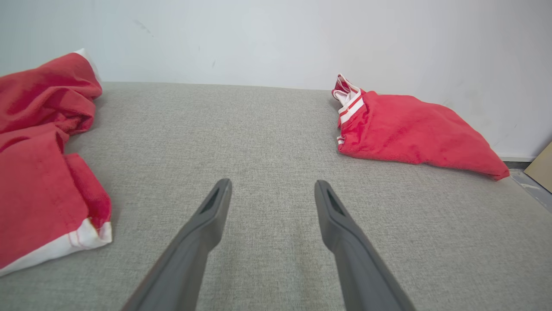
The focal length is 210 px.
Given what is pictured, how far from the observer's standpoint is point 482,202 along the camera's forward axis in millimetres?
200

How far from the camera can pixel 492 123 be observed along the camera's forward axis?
689 millimetres

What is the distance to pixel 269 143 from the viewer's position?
9.21 inches

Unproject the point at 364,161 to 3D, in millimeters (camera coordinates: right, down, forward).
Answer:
(99, -12, 226)

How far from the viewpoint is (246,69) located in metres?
0.567

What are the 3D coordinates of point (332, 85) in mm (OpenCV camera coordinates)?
(169, -249, 597)

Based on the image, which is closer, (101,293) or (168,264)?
(168,264)

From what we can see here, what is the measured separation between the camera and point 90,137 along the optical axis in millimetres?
220

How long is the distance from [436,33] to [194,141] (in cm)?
67.9

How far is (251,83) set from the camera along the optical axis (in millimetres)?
590

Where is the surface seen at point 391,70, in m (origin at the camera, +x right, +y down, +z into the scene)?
(0.333, -0.287, 0.577)

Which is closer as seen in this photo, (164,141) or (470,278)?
(470,278)

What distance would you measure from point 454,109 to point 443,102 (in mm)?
57

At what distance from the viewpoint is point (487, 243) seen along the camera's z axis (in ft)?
0.544

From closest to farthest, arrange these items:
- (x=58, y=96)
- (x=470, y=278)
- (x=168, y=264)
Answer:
(x=168, y=264) < (x=470, y=278) < (x=58, y=96)

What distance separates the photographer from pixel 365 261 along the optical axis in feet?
0.215

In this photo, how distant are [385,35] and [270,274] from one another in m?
0.641

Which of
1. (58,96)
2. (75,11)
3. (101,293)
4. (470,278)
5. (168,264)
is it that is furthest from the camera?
(75,11)

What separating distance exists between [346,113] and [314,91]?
7.40 inches

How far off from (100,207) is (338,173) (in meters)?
0.200

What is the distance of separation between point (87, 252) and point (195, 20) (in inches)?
21.79

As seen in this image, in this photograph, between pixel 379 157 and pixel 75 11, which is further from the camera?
pixel 75 11

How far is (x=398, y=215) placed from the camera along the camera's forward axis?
0.586 ft
